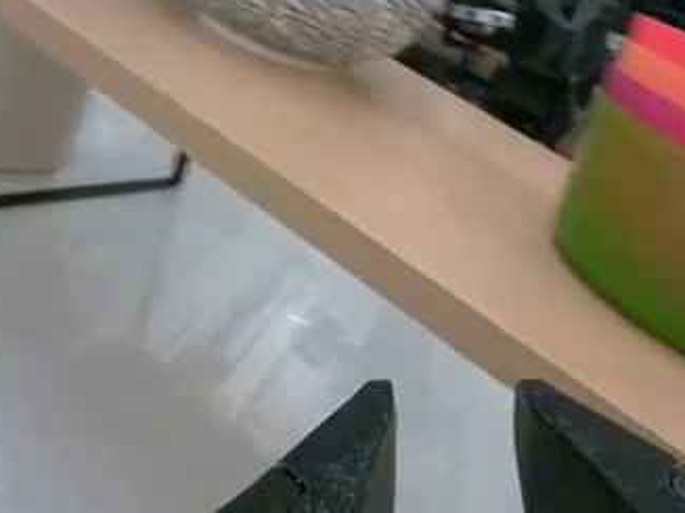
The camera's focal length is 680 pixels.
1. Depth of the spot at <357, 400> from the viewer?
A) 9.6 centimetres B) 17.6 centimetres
A
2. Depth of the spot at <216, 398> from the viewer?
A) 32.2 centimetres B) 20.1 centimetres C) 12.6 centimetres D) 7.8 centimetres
A
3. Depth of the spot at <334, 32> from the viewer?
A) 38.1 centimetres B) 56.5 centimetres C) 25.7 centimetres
C
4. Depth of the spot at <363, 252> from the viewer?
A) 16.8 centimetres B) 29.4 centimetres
A
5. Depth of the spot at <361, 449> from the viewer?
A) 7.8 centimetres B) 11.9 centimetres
A
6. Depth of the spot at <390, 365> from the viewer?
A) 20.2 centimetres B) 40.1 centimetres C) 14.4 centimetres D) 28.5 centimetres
B
